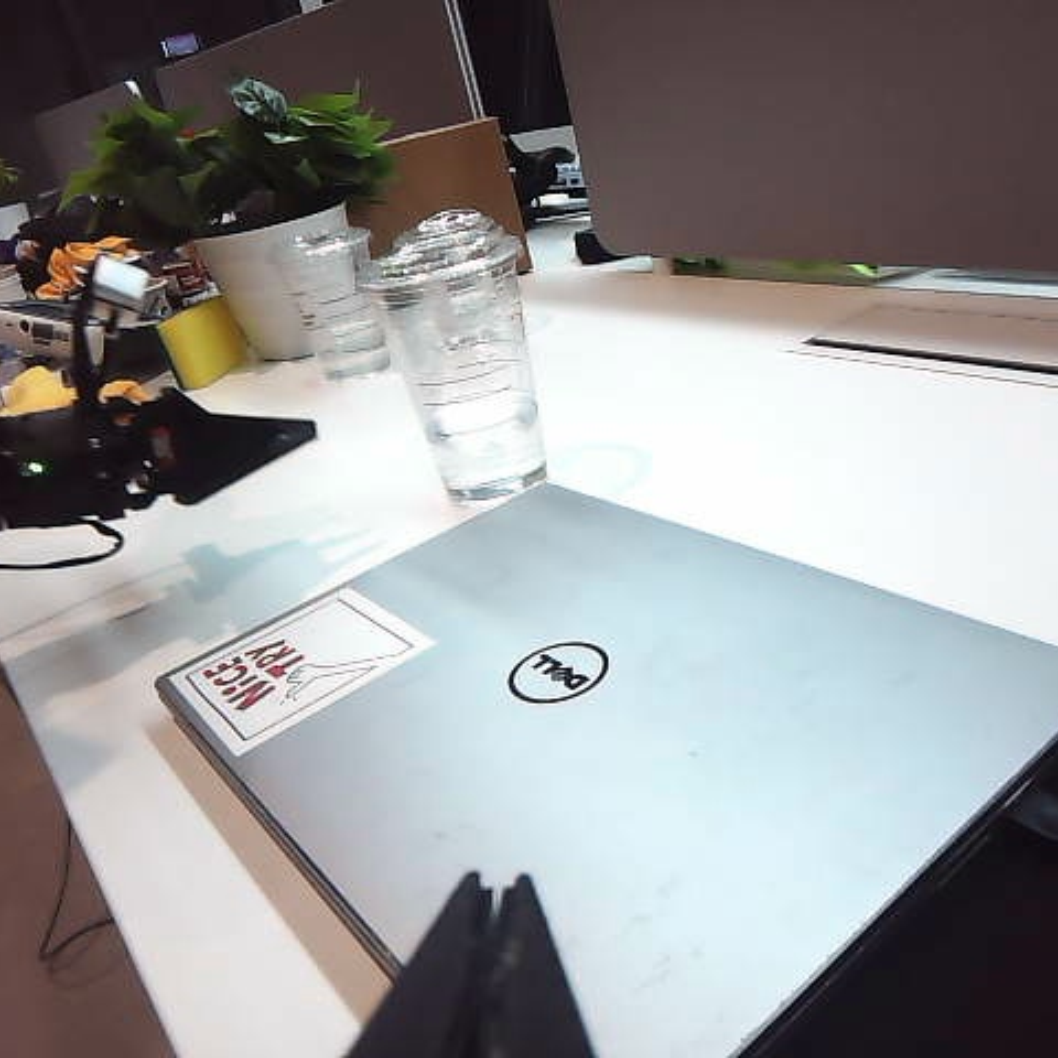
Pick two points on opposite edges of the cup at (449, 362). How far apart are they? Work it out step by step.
Real span ≈ 7.2 cm
Opposite edges: (406, 378), (524, 335)
Span in pixels = √((524 - 406)² + (378 - 335)²) = 126 px
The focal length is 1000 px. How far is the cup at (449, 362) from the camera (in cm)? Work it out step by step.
Depth = focal length × real span / span in pixels = 1000 × 7.2 / 126 = 57.1 cm
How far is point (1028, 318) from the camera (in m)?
0.70
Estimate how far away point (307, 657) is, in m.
0.44
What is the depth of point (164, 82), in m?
1.79
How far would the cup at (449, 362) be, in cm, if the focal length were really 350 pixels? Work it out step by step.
Depth = focal length × real span / span in pixels = 350 × 7.2 / 126 = 20.0 cm
